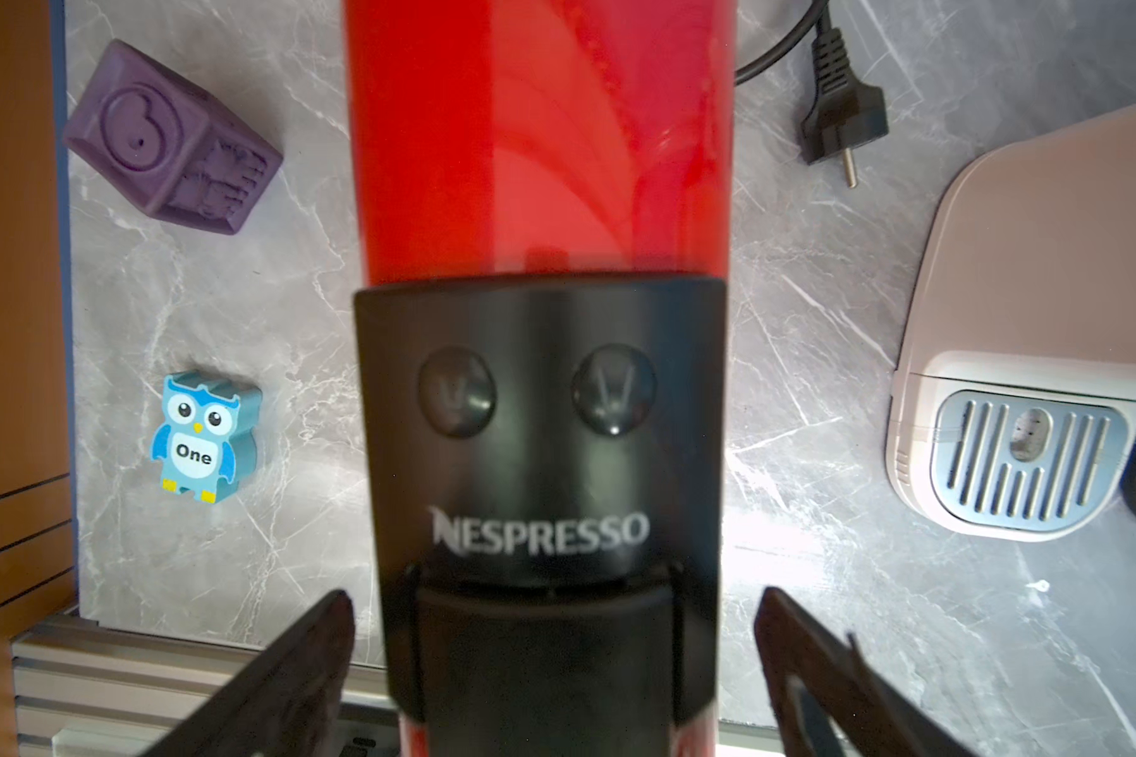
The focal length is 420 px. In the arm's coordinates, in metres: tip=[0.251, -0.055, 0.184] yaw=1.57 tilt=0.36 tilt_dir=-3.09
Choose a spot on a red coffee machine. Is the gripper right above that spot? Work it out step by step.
Red coffee machine: at (541, 162)
Spot straight below the gripper: (557, 611)
Offset right in the image ~ -0.002 m
Offset up in the image ~ 0.085 m
Image right, in the arm's axes = (cos(yaw), sin(yaw)) = (cos(1.57), sin(1.57)) = (0.001, 1.000)
Image up, in the arm's axes = (-sin(yaw), cos(yaw)) = (-1.000, 0.001)
Move = offset right * image right + offset up * image up = -0.002 * (0.001, 1.000) + 0.085 * (-1.000, 0.001) = (-0.085, -0.002) m
Goal = tip + move = (0.251, -0.055) + (-0.085, -0.002) = (0.166, -0.057) m
Length of the move = sqrt((-0.085)**2 + (-0.002)**2) = 0.085 m
Lined up (within 0.02 m)? 0.085 >= 0.02, so no
